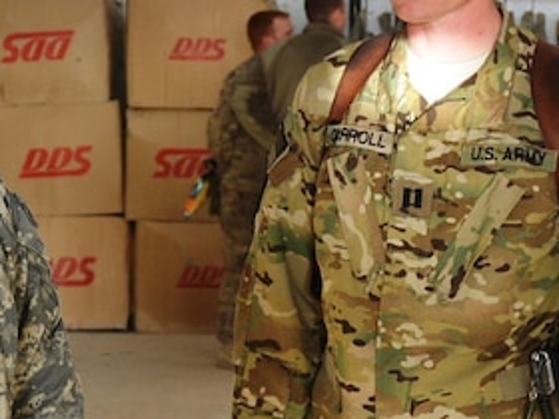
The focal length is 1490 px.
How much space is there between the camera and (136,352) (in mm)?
8117

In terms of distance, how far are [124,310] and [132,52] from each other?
59.2 inches

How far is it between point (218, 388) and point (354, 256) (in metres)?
4.96

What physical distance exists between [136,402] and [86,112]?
234cm

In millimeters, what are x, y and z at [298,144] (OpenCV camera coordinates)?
(31, -105, 2402)

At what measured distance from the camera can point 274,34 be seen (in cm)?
757

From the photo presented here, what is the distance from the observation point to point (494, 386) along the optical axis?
7.21ft

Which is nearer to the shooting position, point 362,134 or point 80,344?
point 362,134

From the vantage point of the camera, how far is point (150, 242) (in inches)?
339

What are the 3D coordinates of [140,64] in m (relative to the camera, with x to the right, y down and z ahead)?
(-0.80, -0.83, 8.54)

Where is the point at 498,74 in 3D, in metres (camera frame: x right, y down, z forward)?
(0.34, -0.21, 2.28)

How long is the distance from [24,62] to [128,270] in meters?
1.35

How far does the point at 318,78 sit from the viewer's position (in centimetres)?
242

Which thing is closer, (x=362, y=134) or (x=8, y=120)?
(x=362, y=134)

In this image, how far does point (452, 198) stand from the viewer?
2.23 meters

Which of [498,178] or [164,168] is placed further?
[164,168]

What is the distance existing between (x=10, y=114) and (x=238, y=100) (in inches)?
69.4

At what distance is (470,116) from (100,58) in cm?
651

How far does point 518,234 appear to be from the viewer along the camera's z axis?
221 centimetres

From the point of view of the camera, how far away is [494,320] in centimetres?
219

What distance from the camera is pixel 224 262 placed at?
8189mm
